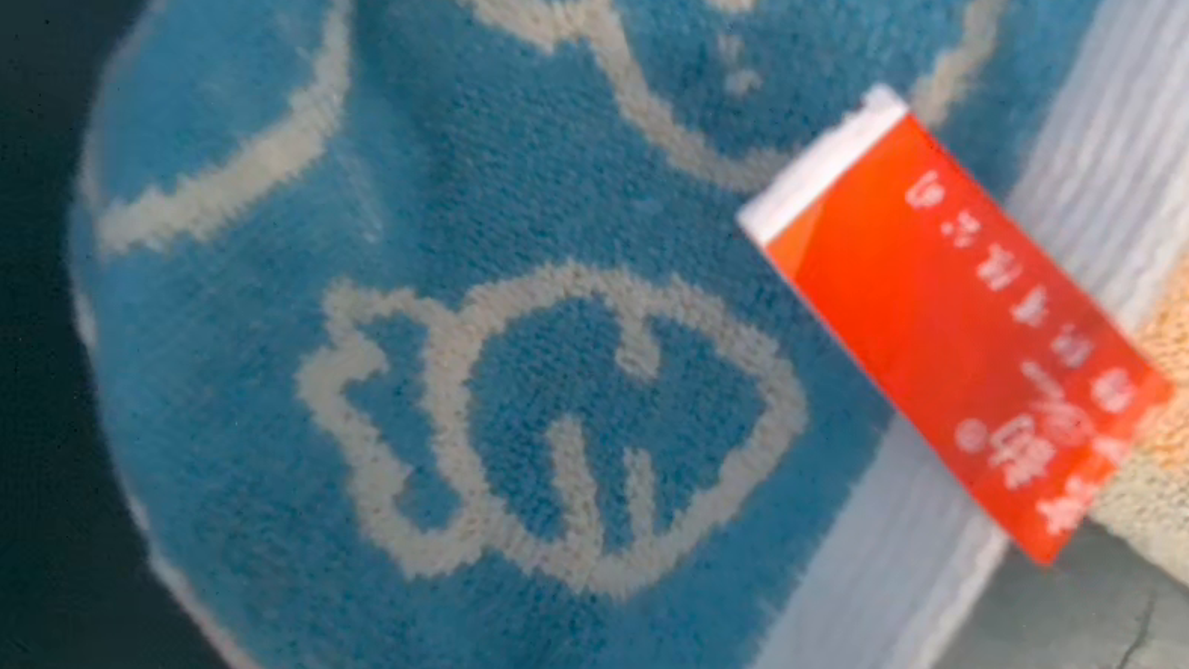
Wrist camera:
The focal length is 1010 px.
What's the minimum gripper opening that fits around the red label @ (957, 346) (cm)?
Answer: Approximately 1.8 centimeters.
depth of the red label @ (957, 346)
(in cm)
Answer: Approximately 9.0 centimeters.
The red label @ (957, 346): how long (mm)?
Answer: Approximately 38 millimeters.
